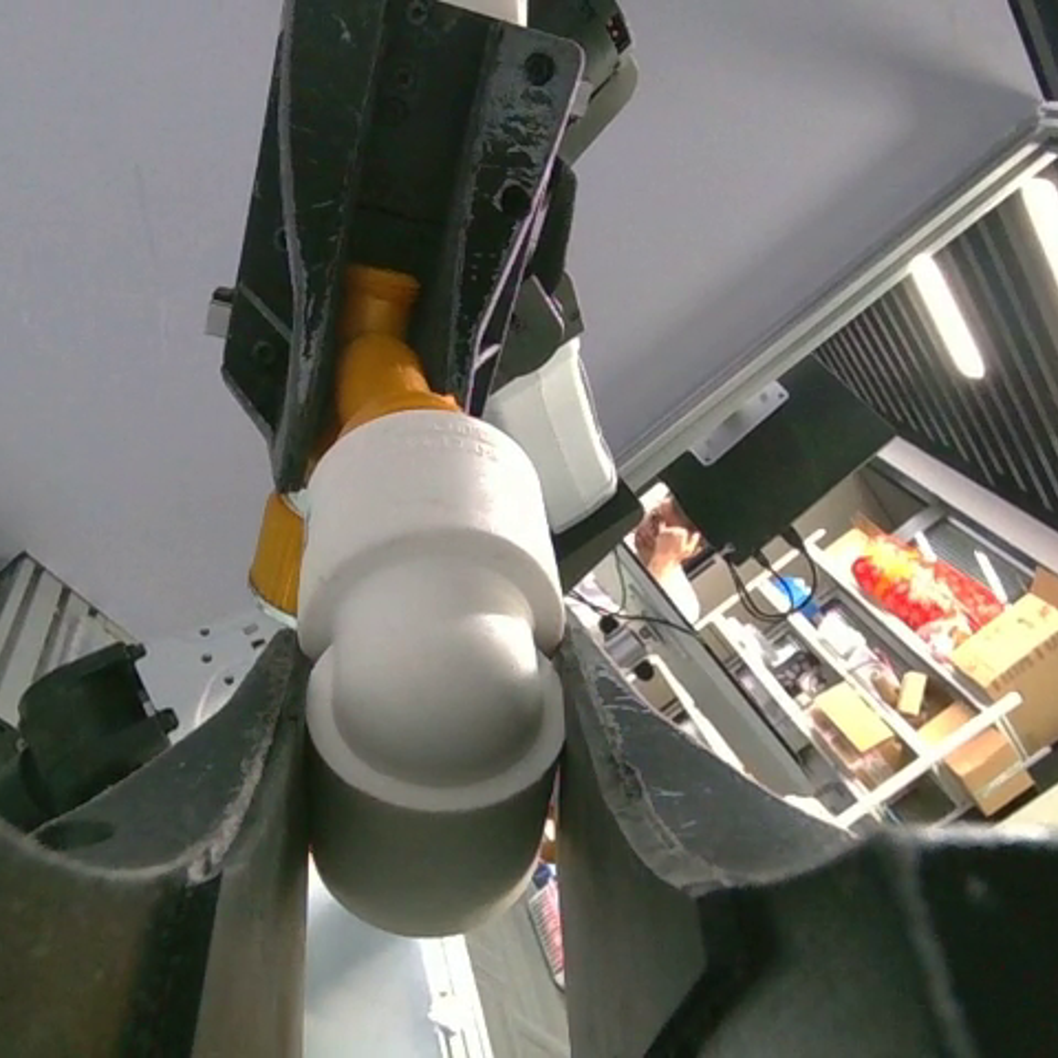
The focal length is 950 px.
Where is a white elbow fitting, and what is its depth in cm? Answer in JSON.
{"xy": [428, 616], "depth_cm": 11.5}
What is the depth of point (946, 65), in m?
0.77
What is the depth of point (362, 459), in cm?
13.8
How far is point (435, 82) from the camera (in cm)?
23.0
